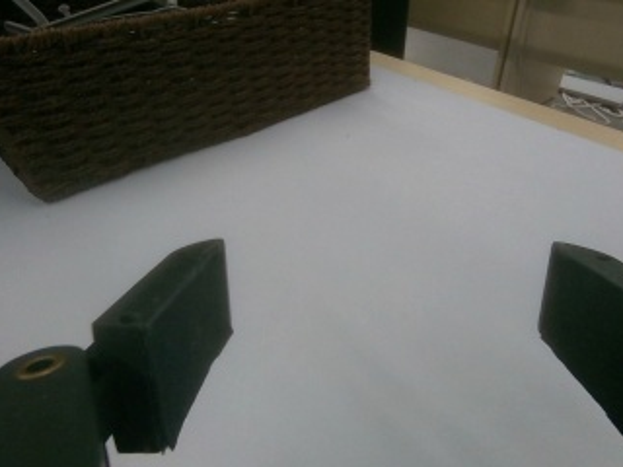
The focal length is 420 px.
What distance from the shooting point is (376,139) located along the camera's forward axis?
423 millimetres

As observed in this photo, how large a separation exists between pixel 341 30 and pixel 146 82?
0.22 meters

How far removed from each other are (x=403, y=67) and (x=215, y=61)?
317 mm

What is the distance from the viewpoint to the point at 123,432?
0.236 feet

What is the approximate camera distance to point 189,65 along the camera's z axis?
0.38 metres

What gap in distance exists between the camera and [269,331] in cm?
24.9

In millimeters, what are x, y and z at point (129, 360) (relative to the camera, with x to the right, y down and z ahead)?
(-28, 20, 68)

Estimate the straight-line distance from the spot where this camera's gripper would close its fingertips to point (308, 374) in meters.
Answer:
0.13

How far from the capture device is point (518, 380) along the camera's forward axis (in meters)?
0.21

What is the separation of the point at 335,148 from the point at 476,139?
5.58 inches

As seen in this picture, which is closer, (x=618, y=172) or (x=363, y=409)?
(x=363, y=409)

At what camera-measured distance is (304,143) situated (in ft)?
1.39

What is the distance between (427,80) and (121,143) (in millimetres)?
396

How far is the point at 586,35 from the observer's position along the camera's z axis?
1416 millimetres

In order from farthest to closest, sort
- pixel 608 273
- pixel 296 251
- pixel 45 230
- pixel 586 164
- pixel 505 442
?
pixel 586 164 > pixel 45 230 > pixel 296 251 > pixel 505 442 > pixel 608 273

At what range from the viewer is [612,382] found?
0.245 ft

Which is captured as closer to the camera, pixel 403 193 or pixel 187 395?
pixel 187 395

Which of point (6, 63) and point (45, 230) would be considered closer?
point (6, 63)

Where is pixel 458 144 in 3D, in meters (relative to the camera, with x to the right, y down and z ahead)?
(0.145, -0.087, 0.405)

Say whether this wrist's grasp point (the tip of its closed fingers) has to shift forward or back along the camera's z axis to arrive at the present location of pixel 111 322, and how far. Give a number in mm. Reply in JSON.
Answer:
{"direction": "back", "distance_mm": 43}

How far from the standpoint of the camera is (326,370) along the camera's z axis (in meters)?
0.23

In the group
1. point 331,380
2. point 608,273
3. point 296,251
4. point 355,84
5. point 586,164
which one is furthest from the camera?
point 355,84

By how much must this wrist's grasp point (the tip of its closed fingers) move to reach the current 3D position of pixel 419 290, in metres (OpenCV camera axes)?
(0.051, 0.028, 0.154)

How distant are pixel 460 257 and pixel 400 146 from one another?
16.0 cm

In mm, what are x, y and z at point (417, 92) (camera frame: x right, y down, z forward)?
(131, -174, 511)

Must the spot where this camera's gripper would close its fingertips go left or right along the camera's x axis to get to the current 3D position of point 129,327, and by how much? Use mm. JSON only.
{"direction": "left", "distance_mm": 46}

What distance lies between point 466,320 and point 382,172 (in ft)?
0.56
